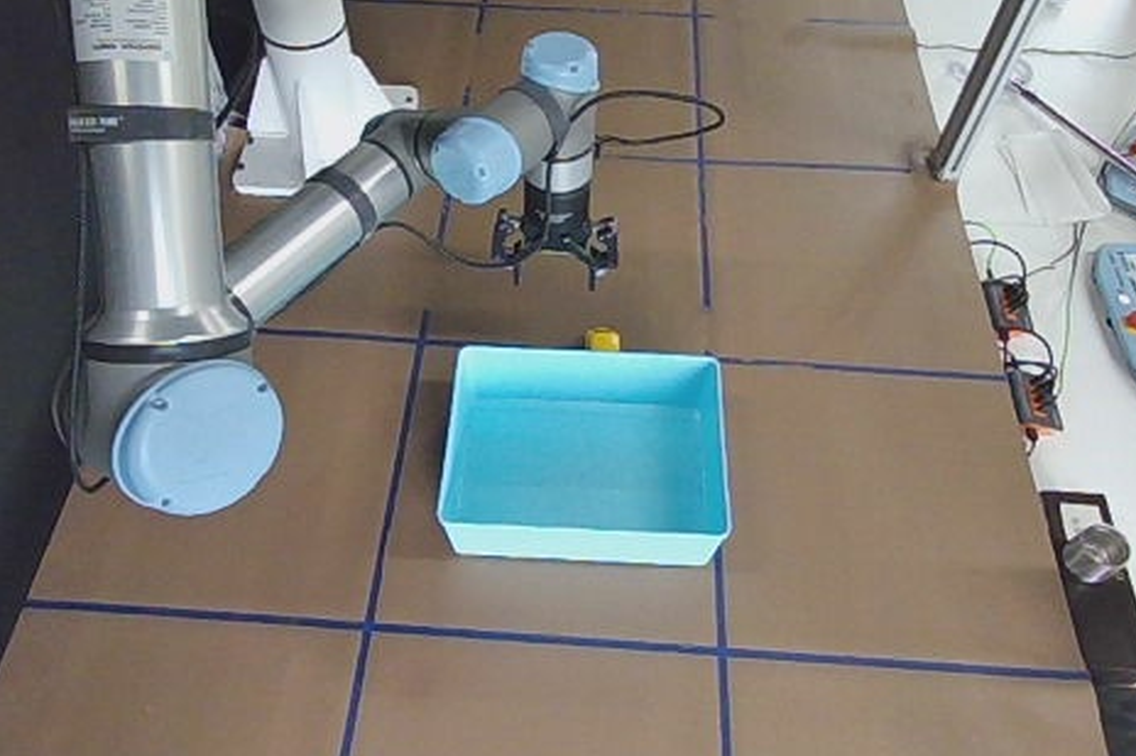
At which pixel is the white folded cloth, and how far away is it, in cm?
(1041, 174), 159.2 cm
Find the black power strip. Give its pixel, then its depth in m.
(1036, 409), 1.276 m
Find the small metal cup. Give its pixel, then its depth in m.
(1093, 554), 1.082 m
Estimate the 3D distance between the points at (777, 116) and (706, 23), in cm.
28.5
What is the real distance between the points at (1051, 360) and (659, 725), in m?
0.799
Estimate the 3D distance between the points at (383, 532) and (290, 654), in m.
0.173
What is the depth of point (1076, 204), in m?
1.540
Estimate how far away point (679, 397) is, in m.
1.185
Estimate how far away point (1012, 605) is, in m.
1.037
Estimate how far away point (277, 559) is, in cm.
107.1
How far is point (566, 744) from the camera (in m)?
0.954
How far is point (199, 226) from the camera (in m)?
0.629
